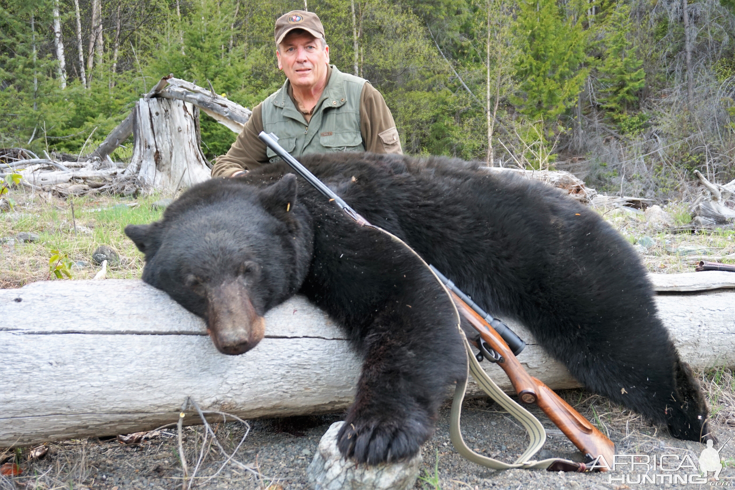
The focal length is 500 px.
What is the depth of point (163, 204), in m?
5.93
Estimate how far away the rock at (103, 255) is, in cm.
395.7
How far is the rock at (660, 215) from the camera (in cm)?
636.7
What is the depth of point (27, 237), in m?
4.39
